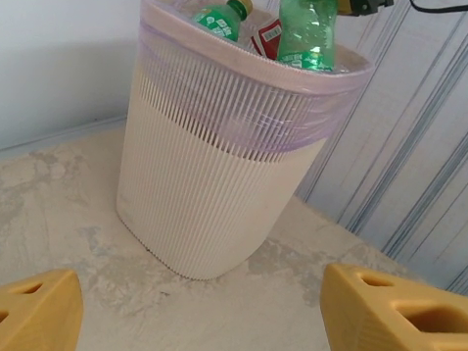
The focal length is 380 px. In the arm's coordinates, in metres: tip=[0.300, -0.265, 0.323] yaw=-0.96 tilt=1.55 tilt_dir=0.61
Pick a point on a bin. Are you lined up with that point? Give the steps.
Bin: pixel (230, 125)
Spot straight below the gripper: below the picture
Error right in the picture ≈ 0.051 m
Error up in the picture ≈ 0.262 m
Picture right, in the arm's axes = (cos(yaw), sin(yaw)) = (cos(-0.96), sin(-0.96)) = (0.574, -0.819)
Picture up, in the arm's axes = (-sin(yaw), cos(yaw)) = (0.819, 0.574)
Move = error right × picture right + error up × picture up = 0.051 × (0.574, -0.819) + 0.262 × (0.819, 0.574) = (0.244, 0.109) m
Target = tip + move = (0.300, -0.265) + (0.244, 0.109) = (0.544, -0.156) m
Distance to move = √(0.244² + 0.109²) = 0.267 m
Lined up (within 0.02 m)? 0.267 ≥ 0.02, so no
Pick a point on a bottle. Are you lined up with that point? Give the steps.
Bottle: pixel (308, 11)
Spot straight below the gripper: below the picture
Error right in the picture ≈ 0.102 m
Error up in the picture ≈ 0.332 m
Picture right, in the arm's axes = (cos(yaw), sin(yaw)) = (cos(-0.96), sin(-0.96)) = (0.574, -0.819)
Picture up, in the arm's axes = (-sin(yaw), cos(yaw)) = (0.819, 0.574)
Move = error right × picture right + error up × picture up = 0.102 × (0.574, -0.819) + 0.332 × (0.819, 0.574) = (0.330, 0.107) m
Target = tip + move = (0.300, -0.265) + (0.330, 0.107) = (0.630, -0.158) m
Distance to move = √(0.330² + 0.107²) = 0.347 m
Lined up (within 0.02 m)? 0.347 ≥ 0.02, so no
